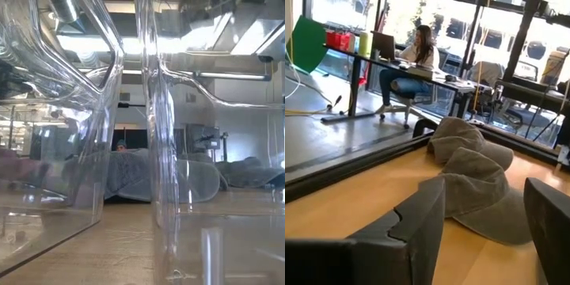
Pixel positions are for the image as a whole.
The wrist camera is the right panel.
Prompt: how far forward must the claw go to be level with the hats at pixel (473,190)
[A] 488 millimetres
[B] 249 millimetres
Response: B

